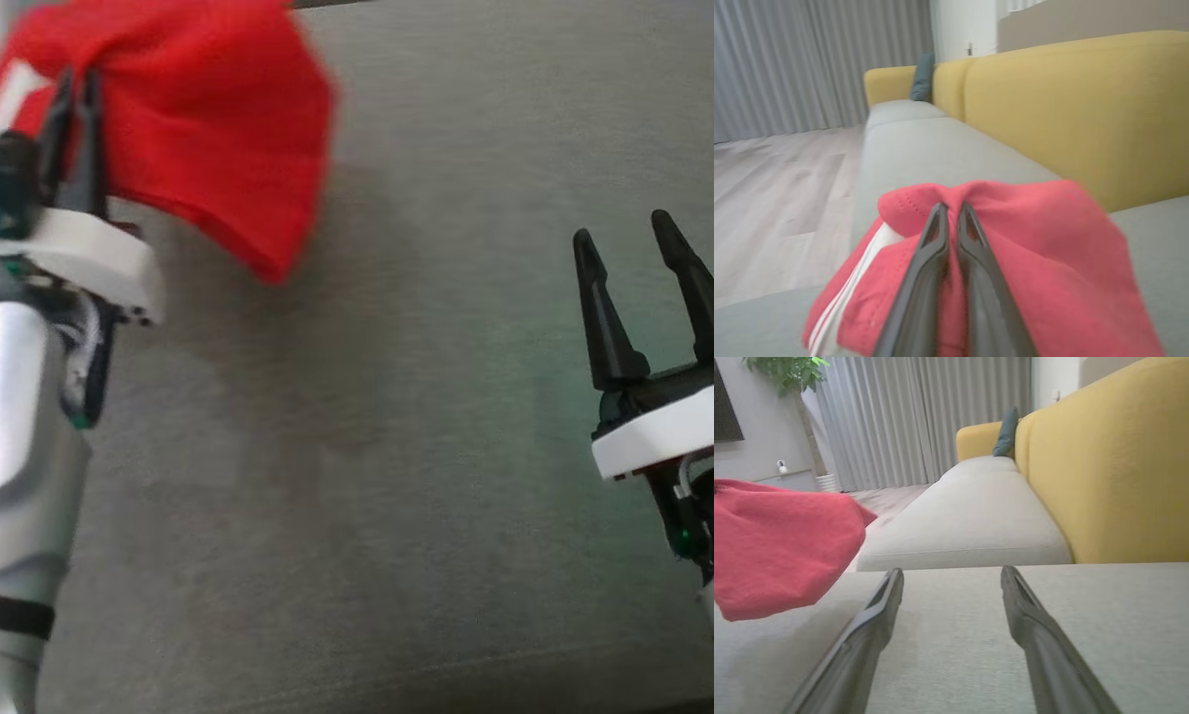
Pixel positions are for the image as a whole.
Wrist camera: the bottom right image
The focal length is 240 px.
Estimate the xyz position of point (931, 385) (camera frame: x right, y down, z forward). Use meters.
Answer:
(-0.264, -1.969, 3.343)

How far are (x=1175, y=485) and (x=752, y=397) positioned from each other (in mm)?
3456

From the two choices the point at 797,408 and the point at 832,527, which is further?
the point at 797,408

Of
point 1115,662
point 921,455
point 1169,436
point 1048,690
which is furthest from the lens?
point 921,455

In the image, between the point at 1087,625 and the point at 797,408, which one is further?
the point at 797,408

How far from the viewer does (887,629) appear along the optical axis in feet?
0.270

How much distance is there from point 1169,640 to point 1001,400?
11.822 ft

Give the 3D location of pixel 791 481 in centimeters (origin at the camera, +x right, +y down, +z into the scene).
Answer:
(-171.9, -57.7, 264.3)

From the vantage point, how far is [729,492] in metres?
0.231

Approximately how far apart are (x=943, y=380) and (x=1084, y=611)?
369.7cm

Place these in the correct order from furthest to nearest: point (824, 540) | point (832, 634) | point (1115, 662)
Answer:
point (832, 634) > point (824, 540) > point (1115, 662)

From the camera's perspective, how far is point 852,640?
6.9 centimetres

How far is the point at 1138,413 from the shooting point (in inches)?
15.54

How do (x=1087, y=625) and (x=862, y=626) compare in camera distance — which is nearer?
(x=862, y=626)

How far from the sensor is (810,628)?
0.296m

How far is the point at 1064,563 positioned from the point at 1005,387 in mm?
3314

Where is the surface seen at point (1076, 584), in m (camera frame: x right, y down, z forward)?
(0.165, 0.066, 0.320)

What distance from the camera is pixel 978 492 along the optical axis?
0.965m

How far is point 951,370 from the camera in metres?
3.248

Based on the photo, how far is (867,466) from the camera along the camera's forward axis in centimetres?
386.6

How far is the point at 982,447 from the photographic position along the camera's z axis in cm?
259.7

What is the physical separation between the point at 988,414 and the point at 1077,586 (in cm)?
349.0

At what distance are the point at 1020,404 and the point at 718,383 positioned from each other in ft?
10.441
